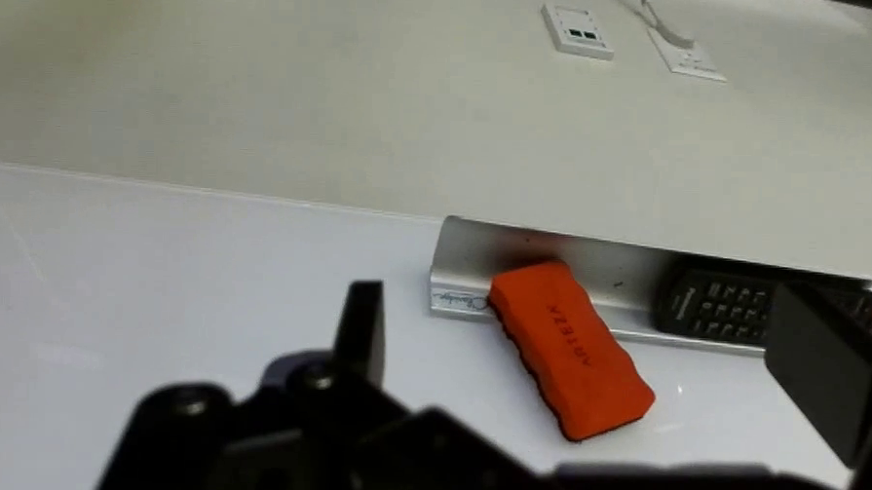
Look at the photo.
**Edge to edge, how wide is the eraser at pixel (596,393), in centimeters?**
About 5.5 centimeters

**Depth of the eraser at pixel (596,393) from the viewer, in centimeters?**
About 40.3 centimeters

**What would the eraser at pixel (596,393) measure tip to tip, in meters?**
About 0.110 meters

